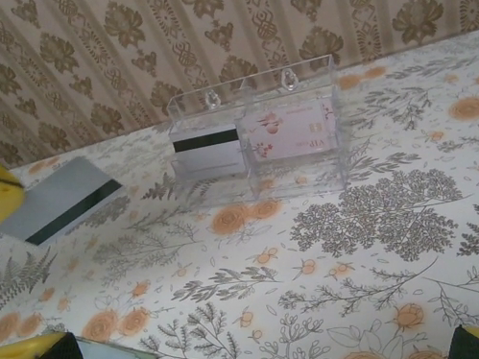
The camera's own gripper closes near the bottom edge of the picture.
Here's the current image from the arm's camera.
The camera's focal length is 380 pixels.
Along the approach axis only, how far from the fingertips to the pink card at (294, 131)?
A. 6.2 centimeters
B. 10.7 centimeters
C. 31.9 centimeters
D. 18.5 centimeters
C
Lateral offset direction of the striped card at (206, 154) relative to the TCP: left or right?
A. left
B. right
A
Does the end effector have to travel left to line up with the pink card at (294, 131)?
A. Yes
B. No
B
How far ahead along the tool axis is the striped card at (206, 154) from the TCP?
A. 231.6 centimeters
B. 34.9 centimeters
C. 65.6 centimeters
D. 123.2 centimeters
B
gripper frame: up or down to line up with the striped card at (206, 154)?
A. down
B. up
A
